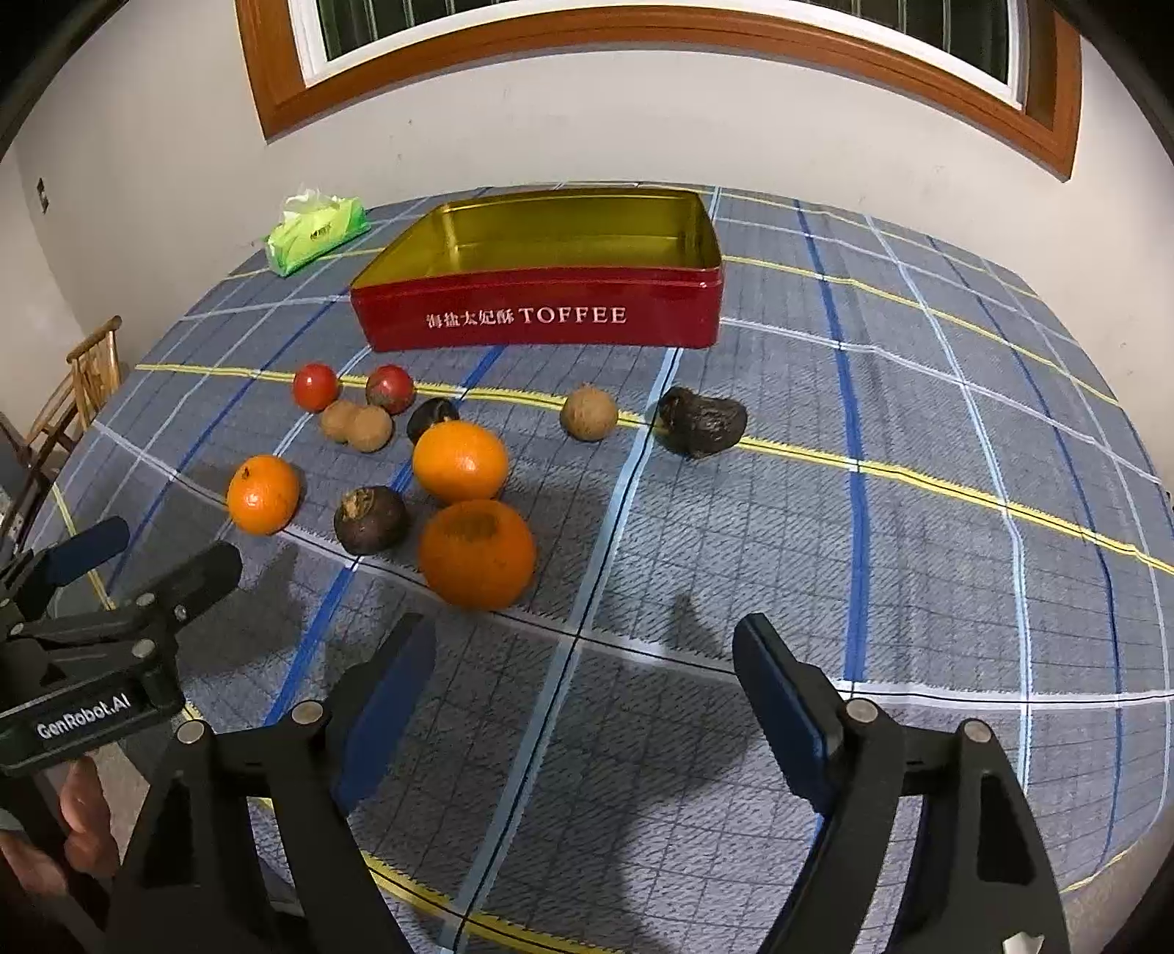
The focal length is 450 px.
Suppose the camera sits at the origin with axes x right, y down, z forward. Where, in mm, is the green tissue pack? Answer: [-334, -341, 410]
